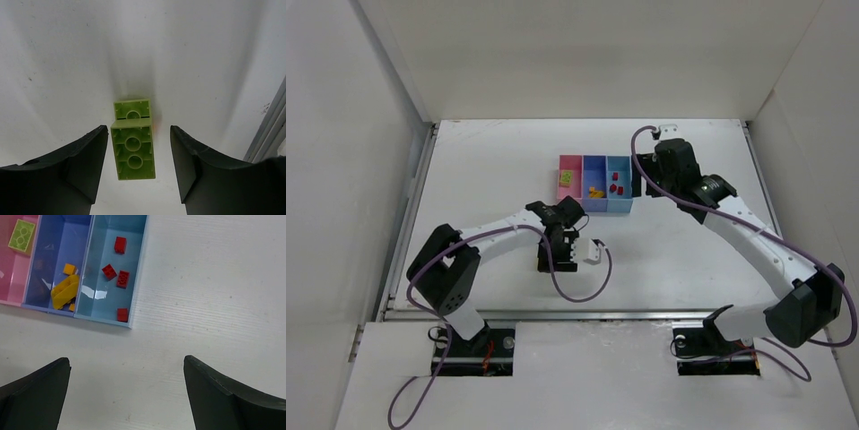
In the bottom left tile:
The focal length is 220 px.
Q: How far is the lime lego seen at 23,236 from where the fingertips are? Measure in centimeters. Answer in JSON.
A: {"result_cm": 31.9}
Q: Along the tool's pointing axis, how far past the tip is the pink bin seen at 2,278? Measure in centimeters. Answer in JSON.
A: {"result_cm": 21.3}
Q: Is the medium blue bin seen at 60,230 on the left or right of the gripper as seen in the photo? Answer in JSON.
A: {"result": "left"}
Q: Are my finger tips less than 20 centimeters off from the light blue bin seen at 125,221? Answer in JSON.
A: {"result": false}
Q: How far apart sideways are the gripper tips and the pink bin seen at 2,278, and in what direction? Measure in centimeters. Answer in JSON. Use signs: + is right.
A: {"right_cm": -20.6}
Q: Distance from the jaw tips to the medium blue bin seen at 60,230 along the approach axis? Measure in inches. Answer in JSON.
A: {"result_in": 10.9}
